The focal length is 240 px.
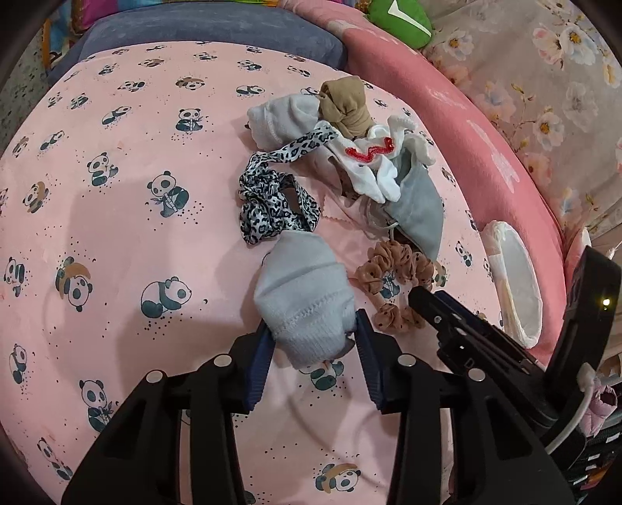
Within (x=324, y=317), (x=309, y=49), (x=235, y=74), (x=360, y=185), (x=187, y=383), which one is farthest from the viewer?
(x=309, y=49)

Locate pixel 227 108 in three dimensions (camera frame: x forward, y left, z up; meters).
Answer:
(0.186, 0.085, 0.139)

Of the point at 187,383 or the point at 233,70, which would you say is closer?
the point at 187,383

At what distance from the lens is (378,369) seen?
0.07 metres

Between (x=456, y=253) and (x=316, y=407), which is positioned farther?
(x=456, y=253)

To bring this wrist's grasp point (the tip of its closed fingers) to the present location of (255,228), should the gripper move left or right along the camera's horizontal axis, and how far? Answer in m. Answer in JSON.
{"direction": "left", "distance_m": 0.036}

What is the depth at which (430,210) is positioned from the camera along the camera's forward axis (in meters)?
0.20

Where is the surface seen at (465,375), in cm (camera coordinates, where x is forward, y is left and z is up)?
(6.3, -5.1, -4.1)

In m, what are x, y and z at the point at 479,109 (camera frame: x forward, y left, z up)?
(0.764, -0.753, 0.674)

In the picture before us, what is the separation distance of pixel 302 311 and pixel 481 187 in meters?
0.51

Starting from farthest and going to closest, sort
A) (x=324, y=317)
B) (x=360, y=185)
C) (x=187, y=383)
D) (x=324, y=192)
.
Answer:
(x=324, y=192)
(x=360, y=185)
(x=324, y=317)
(x=187, y=383)

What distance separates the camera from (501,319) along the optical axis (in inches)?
9.80

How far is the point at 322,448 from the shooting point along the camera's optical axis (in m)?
0.12

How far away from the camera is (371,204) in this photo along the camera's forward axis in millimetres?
175

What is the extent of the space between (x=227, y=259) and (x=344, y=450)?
0.487 feet

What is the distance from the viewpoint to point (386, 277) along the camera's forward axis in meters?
0.19

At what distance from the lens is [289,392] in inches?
4.89

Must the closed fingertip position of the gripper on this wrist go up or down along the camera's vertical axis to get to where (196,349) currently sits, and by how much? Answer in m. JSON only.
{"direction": "down", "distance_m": 0.018}

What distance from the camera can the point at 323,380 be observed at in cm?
13.5

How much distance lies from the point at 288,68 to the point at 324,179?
0.734 ft

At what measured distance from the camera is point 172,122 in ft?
0.51

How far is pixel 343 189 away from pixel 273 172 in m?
0.06

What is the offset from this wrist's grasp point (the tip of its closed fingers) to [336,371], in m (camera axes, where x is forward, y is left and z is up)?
(0.011, -0.013, -0.040)

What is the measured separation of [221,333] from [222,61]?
31.6cm

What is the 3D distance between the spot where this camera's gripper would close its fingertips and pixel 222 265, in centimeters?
6.4

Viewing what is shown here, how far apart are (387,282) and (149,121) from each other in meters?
0.25

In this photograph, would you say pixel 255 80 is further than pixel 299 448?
Yes
